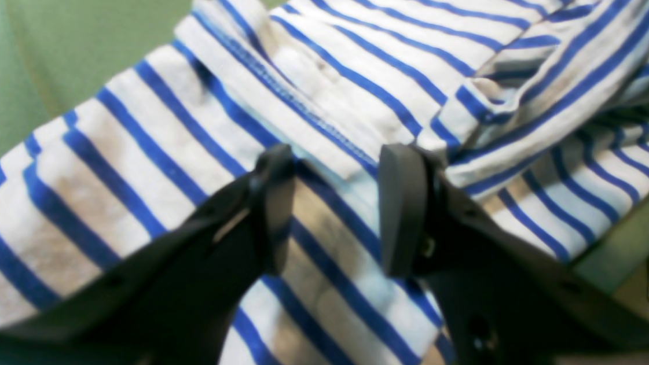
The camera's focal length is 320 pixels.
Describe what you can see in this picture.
Two dark, blurry gripper fingers are over a crumpled white cloth with blue stripes, which lies on a green surface.

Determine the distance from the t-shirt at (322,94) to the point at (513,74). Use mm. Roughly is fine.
98mm

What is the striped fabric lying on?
A green surface

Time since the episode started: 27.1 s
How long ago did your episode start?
27.1 seconds ago

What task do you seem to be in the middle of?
I seem to be handling a piece of striped cloth, perhaps to grasp or fold it.

